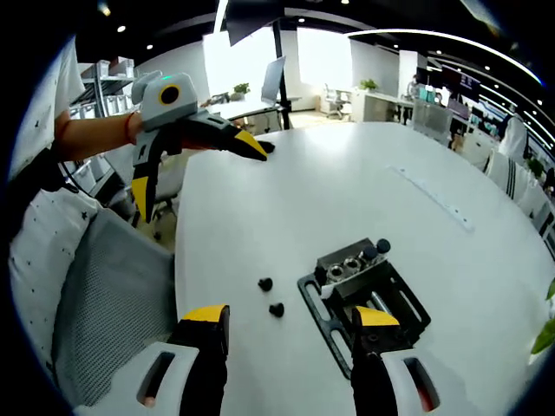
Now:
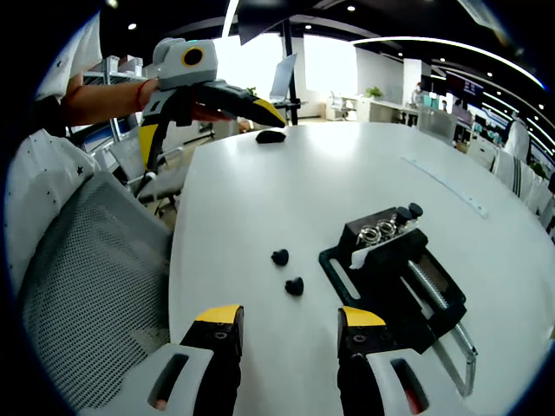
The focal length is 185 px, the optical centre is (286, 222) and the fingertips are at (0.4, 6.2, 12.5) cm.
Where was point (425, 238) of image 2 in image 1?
[391, 271]
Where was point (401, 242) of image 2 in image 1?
[366, 276]
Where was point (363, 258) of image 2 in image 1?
[330, 291]
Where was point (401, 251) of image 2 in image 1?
[365, 284]
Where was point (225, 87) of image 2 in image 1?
[208, 120]
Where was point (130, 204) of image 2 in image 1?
[133, 238]
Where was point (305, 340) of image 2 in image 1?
[286, 353]
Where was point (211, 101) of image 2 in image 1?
[195, 134]
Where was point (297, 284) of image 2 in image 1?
[278, 308]
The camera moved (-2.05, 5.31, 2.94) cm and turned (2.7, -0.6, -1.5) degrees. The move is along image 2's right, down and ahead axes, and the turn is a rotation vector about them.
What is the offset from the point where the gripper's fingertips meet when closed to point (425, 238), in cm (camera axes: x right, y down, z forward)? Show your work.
In image 1: (391, 271)
Lens distortion: too large to triangulate
Depth ≈ 15.6 cm
Right of the camera ≈ 14.8 cm
Down from the camera ≈ 1.7 cm
From the fingertips = (right, down, depth) − fingertips = (14.8, 1.7, 15.6) − (0.4, 6.2, 12.5) = (14.4, -4.5, 3.1) cm
Between the fingers? no
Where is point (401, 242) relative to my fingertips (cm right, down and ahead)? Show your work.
In image 1: (366, 276)
Lens distortion: too large to triangulate
Depth ≈ 15.5 cm
Right of the camera ≈ 11.2 cm
Down from the camera ≈ 1.9 cm
From the fingertips = (right, down, depth) − fingertips = (11.2, 1.9, 15.5) − (0.4, 6.2, 12.5) = (10.8, -4.3, 3.0) cm
Between the fingers? no
